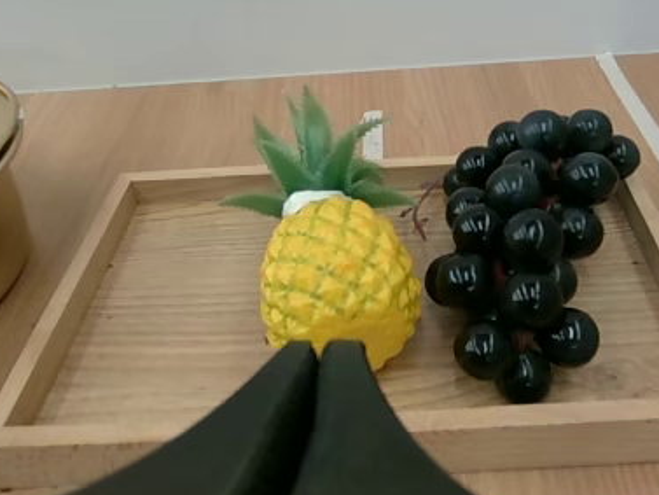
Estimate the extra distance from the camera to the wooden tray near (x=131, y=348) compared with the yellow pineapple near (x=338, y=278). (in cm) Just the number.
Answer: 6.3
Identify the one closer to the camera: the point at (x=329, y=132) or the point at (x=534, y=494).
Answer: point at (x=534, y=494)
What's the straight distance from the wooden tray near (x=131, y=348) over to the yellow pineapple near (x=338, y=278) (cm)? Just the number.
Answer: 10.8
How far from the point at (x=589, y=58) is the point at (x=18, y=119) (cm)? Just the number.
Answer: 35.7
